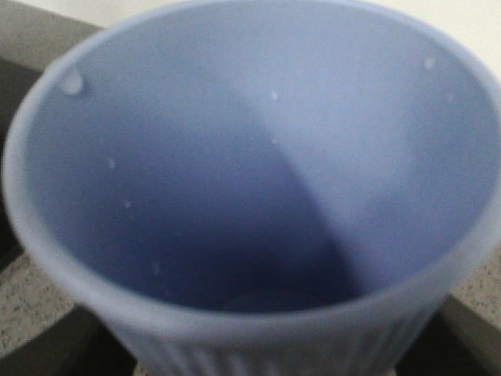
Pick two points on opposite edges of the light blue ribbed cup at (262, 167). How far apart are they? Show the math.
Actual size ~ 7.9 cm
Edge pixels: (115, 26), (424, 323)
Size in the image = sqrt((424 - 115)**2 + (323 - 26)**2) = 429 px
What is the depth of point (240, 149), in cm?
11.9
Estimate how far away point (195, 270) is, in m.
0.134
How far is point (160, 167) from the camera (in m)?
0.107
